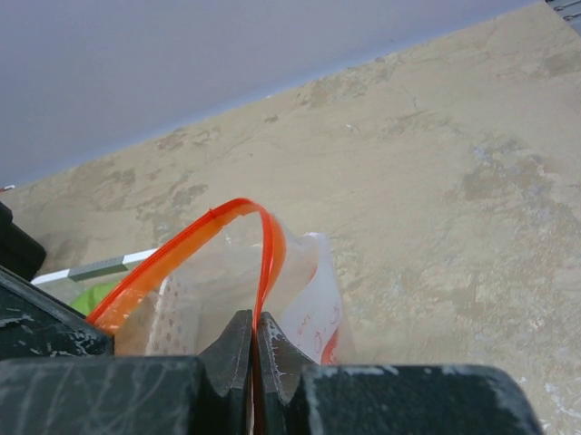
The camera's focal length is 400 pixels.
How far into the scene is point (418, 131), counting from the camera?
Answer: 496 millimetres
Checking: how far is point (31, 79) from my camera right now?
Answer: 660 millimetres
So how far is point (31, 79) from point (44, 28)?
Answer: 110 millimetres
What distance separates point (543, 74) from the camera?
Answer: 483 millimetres
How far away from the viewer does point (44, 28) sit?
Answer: 592 millimetres
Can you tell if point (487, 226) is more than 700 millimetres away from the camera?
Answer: No
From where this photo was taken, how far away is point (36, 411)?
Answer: 29 millimetres
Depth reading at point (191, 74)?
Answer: 660 millimetres
